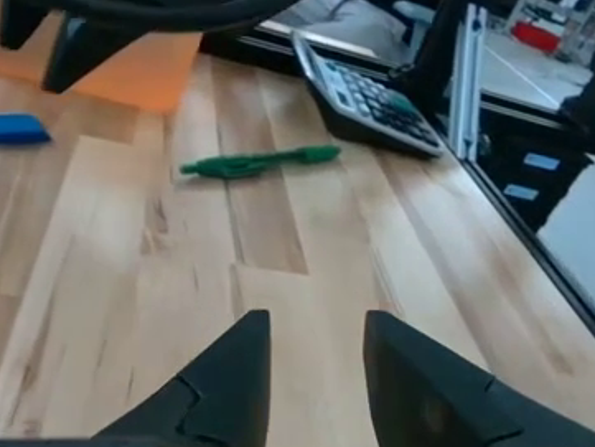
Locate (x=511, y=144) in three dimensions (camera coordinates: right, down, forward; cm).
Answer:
(24.7, -9.1, 63.0)

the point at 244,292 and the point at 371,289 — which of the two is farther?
the point at 371,289

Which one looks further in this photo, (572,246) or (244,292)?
(572,246)

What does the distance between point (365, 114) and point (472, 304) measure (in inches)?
7.57

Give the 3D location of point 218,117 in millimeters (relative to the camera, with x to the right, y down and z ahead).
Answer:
(-61, -81, 414)

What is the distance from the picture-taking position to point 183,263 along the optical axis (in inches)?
10.39

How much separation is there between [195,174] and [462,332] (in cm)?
18.2

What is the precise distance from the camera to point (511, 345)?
0.298m

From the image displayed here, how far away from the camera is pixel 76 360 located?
19.8 cm

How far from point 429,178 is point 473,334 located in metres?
0.182

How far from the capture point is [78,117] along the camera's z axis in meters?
0.345

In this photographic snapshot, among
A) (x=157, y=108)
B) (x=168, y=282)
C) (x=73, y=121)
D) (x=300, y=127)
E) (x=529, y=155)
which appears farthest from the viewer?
(x=529, y=155)

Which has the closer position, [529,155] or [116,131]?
[116,131]

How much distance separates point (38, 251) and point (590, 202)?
11.395 feet

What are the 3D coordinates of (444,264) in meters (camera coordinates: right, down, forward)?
(0.093, 0.027, 0.344)

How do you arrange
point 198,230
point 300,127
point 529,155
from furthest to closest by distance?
1. point 529,155
2. point 300,127
3. point 198,230

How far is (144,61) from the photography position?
0.365 m

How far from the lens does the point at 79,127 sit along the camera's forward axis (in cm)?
33.6

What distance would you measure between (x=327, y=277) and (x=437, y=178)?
201mm

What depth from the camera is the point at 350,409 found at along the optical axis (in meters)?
0.224

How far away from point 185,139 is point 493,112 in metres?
0.386

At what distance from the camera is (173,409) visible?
0.064 m

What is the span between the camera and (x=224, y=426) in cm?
6.1
